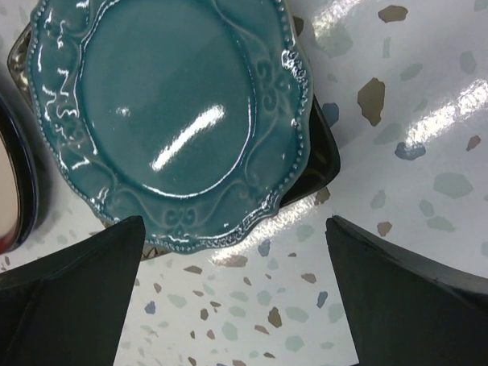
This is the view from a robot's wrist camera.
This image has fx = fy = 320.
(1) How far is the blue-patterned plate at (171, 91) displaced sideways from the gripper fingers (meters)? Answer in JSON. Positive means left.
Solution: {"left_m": 0.041}
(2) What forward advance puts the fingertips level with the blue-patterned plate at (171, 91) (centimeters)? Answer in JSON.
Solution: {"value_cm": 9.6}
